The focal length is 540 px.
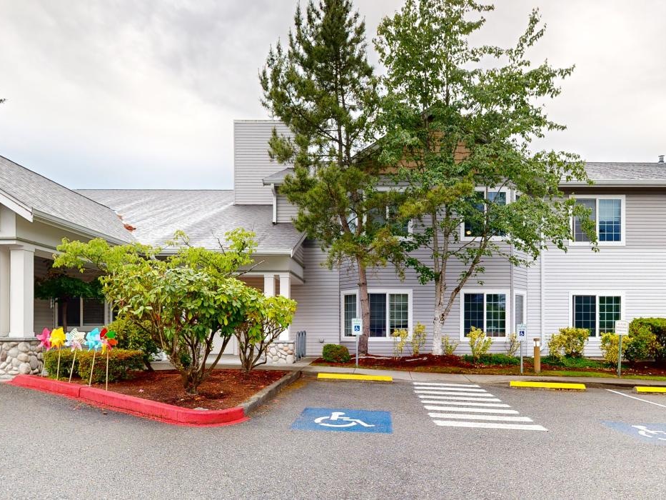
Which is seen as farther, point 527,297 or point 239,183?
point 239,183

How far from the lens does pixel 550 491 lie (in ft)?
16.3

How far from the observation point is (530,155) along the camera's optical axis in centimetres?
1435

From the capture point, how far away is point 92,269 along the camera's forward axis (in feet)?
52.7

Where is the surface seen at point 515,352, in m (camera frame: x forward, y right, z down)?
(16.03, 5.54, 3.09)

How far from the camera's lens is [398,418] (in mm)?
8188

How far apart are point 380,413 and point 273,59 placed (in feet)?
32.7

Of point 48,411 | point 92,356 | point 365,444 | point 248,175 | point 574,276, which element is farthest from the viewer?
point 248,175

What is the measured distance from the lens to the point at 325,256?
17.1 meters

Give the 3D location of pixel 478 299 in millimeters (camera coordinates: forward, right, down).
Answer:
(16503, 4545, 1533)

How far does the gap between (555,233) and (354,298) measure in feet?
20.9

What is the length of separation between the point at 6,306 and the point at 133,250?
111 inches

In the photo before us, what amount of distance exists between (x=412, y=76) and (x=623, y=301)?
9.60 m

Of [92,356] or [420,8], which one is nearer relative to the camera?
[92,356]

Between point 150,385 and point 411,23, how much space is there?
34.4 ft

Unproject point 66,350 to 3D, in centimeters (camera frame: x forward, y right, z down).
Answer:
(1071, -500, 190)

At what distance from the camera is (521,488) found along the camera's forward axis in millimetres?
5018

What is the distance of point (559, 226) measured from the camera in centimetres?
1359

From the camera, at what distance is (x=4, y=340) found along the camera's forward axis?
35.9ft

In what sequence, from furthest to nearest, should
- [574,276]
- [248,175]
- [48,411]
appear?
[248,175] → [574,276] → [48,411]

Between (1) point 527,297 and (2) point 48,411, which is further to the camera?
(1) point 527,297

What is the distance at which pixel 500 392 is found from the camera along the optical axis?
36.5 ft

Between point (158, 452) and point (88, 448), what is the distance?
778 mm
